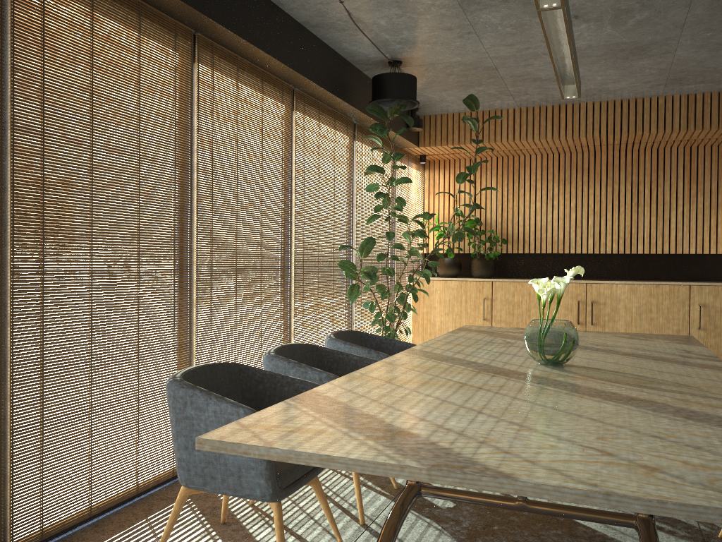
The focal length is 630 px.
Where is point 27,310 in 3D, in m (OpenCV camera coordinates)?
(-1.66, 0.19, 3.12)

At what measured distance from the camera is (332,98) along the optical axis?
6057mm

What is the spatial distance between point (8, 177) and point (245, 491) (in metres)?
1.88

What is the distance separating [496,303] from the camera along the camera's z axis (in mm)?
8710

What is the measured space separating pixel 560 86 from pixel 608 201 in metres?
4.25

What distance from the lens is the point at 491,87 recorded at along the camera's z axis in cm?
716

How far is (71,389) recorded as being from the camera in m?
3.38

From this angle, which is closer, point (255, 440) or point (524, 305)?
point (255, 440)

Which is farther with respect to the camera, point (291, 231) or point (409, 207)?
point (409, 207)

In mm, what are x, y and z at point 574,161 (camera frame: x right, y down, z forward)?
(3040, -1557, 8882)

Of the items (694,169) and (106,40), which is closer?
(106,40)

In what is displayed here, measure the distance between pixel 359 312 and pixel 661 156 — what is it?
472 cm

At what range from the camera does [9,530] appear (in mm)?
3041

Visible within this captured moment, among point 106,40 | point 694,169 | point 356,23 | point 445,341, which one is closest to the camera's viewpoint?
point 106,40

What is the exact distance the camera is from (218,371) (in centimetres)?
332

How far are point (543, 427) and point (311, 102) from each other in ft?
15.1

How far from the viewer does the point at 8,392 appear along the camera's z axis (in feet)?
9.95

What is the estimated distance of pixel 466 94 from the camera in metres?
7.47

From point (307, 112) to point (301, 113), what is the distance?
0.12 metres

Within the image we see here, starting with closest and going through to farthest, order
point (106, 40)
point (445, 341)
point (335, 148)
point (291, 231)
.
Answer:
point (106, 40) → point (445, 341) → point (291, 231) → point (335, 148)

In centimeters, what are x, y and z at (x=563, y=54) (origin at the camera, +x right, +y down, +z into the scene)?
(136, -145, 419)

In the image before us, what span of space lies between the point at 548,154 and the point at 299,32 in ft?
16.3

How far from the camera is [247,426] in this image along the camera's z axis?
209 cm
